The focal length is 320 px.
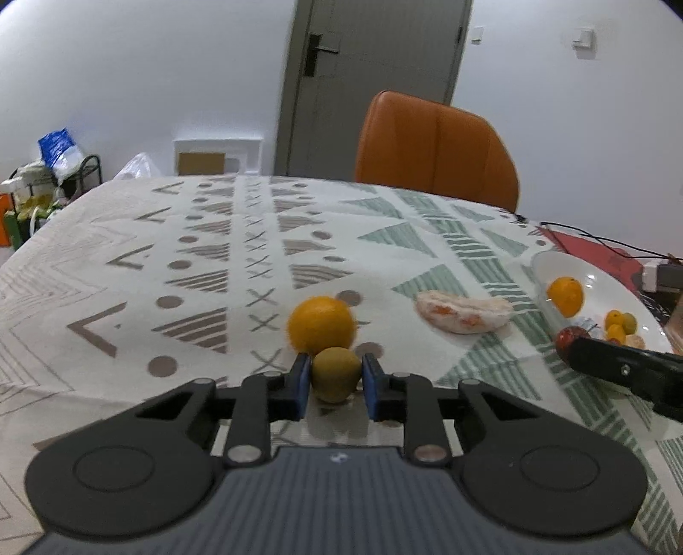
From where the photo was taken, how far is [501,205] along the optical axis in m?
0.75

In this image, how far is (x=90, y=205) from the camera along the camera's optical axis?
30.0cm

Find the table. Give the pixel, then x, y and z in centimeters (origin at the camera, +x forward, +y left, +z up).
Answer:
[128, 273], at (20.9, 16.4, 0.9)

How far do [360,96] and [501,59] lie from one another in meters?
0.74

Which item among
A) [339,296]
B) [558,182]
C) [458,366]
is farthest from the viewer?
[558,182]

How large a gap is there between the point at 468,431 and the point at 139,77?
5.939 ft

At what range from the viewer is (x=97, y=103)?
1.09m

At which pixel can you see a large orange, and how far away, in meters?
[321, 325], 0.167 meters

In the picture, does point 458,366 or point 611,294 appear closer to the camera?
point 458,366

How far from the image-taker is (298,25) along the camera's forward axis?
1128mm

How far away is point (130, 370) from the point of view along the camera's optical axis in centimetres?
14.9

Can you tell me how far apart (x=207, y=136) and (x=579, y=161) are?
5.338 feet

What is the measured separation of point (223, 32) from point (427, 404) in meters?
1.69

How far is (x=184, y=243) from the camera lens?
0.839 feet

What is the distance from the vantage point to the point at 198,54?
1117 millimetres

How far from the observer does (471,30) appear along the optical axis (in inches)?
46.00

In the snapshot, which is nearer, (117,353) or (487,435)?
(487,435)

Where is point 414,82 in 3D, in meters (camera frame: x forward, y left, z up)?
(1.392, -0.400, 1.068)

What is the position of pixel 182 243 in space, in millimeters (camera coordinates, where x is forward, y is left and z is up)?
(257, 139, 37)

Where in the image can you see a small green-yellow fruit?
[336,374]
